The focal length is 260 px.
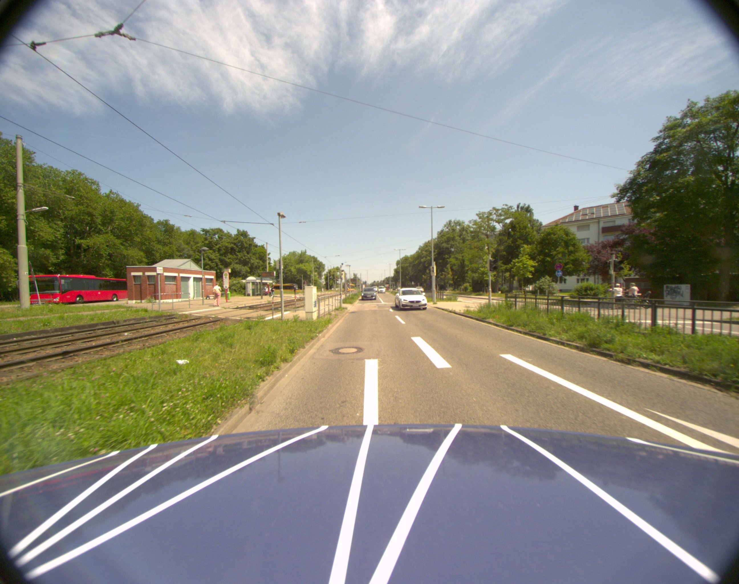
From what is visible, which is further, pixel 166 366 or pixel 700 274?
pixel 700 274

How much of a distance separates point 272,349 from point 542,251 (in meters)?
44.8

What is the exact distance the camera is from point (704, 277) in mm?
17740

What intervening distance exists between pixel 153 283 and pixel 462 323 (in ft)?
88.3

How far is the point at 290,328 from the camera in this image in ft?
28.2

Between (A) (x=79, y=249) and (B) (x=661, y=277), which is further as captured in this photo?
(A) (x=79, y=249)

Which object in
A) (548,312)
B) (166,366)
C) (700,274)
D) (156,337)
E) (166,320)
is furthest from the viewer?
(700,274)

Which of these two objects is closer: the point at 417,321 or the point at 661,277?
the point at 417,321

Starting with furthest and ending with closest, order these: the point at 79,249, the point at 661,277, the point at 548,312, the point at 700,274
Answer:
the point at 79,249 → the point at 661,277 → the point at 700,274 → the point at 548,312

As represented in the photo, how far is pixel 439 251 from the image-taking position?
2752 inches

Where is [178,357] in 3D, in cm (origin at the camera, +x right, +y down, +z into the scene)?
(-364, 118, 490)

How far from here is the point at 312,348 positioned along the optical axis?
6801 millimetres

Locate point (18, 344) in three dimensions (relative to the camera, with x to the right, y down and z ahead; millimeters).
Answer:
(-9952, 1413, 7339)

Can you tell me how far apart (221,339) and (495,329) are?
810 cm

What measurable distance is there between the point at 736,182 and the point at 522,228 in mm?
29317

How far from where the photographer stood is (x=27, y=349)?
7347mm

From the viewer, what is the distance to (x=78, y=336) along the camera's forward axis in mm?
8822

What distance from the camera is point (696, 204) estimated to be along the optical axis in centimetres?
1693

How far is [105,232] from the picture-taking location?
4796 centimetres

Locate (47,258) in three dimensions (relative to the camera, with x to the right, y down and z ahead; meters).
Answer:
(-46.99, -5.32, 37.74)

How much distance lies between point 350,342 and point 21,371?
6886mm

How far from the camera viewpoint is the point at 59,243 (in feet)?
131

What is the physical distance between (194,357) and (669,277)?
29.0 metres
